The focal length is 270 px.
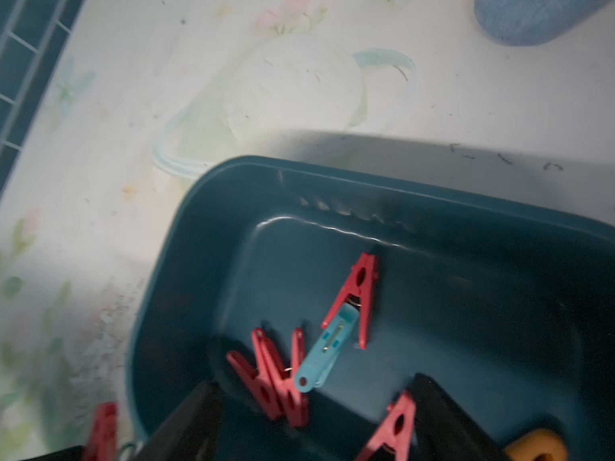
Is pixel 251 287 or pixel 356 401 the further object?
pixel 251 287

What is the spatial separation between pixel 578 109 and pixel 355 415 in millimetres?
224

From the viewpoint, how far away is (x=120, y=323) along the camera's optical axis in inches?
10.49

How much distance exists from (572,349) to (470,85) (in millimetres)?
164

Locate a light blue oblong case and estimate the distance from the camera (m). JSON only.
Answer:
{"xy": [537, 15], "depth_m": 0.161}

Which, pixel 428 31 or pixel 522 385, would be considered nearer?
pixel 522 385

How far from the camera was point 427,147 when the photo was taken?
19.4 cm

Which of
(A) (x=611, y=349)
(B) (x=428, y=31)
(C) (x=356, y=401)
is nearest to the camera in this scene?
(A) (x=611, y=349)

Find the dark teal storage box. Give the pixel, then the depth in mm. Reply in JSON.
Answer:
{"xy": [212, 173], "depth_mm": 170}

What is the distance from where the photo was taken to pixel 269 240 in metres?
0.22

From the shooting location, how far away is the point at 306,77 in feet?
0.82

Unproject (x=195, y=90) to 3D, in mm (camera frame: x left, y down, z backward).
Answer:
(125, -145, -305)

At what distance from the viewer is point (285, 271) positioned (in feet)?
0.69

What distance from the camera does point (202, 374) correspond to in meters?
0.20

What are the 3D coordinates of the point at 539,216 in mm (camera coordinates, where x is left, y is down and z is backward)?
(-90, -5, -104)

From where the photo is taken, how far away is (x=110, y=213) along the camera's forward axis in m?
0.31

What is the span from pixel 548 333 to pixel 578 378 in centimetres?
2.2

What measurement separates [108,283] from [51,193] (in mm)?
187

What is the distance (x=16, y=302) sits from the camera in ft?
1.11
